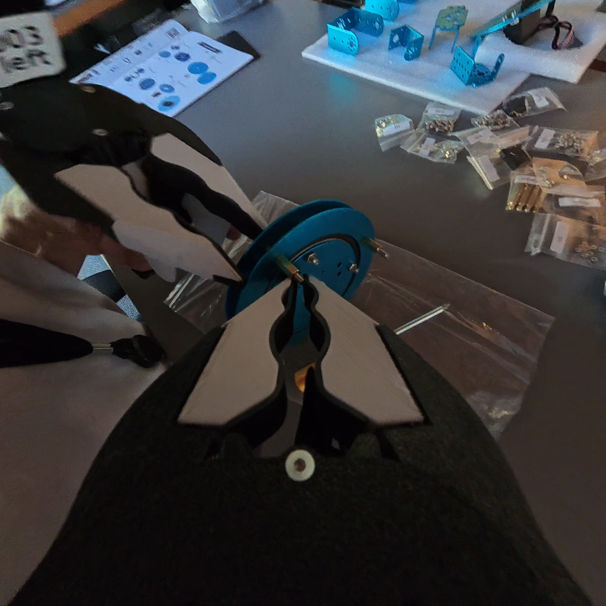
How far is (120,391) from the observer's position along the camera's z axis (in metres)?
0.211

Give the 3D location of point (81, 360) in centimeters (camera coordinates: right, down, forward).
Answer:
(-17.7, 4.6, 20.3)

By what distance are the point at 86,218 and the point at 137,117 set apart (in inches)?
3.14

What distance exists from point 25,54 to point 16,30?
0.035 feet

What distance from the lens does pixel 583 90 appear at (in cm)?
29.3

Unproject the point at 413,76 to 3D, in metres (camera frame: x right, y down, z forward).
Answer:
(0.151, -0.310, 0.347)

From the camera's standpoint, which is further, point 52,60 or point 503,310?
point 503,310

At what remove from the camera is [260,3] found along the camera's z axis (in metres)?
0.521

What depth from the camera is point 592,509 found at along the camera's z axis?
0.157m

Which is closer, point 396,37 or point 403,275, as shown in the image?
point 403,275

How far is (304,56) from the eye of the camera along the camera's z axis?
1.364 ft

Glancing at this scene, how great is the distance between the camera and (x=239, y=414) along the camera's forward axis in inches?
2.56

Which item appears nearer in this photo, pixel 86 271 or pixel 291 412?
pixel 291 412

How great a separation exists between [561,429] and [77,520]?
0.259m

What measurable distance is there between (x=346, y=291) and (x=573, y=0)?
0.552 m

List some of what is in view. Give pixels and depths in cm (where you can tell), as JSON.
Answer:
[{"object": "disc", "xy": [331, 229], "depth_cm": 14.6}, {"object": "printed sheet", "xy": [164, 65], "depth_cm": 47.5}, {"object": "thin metal rod", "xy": [423, 316], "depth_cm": 21.8}, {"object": "clear plastic bag", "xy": [459, 344]}]

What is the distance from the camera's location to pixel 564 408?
0.589 ft

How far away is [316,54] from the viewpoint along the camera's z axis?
40.7 cm
